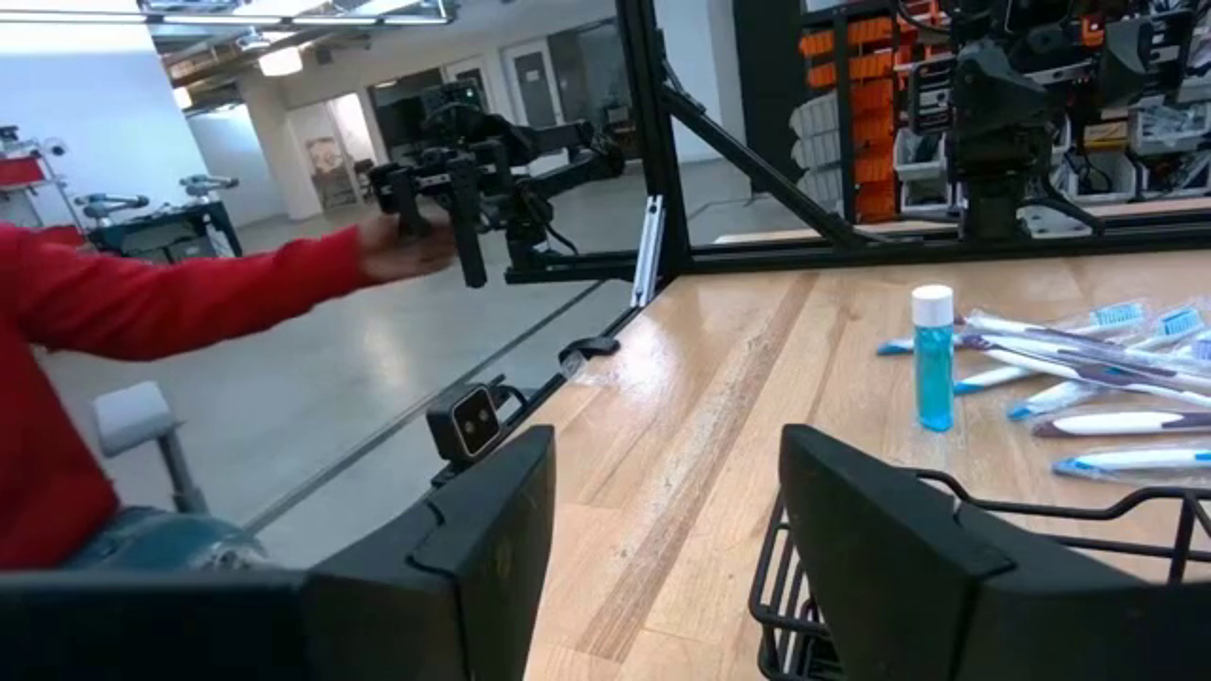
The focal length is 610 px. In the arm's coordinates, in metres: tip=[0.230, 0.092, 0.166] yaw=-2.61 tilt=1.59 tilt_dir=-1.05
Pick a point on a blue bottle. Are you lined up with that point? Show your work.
Blue bottle: at (931, 296)
Going straight down, the gripper lands: below the image
Gap right in the image ≈ 0.172 m
Gap up in the image ≈ 0.257 m
Image right, in the arm's axes = (cos(yaw), sin(yaw)) = (cos(-2.61), sin(-2.61)) = (-0.862, -0.507)
Image up, in the arm's axes = (-sin(yaw), cos(yaw)) = (0.507, -0.862)
Move = gap right · image right + gap up · image up = 0.172 · (-0.862, -0.507) + 0.257 · (0.507, -0.862) = (-0.018, -0.309) m
Goal = tip + move = (0.230, 0.092) + (-0.018, -0.309) = (0.212, -0.217) m
Distance to move = √((-0.018)² + (-0.309)²) = 0.310 m
Lined up (within 0.02 m)? 0.310 ≥ 0.02, so no
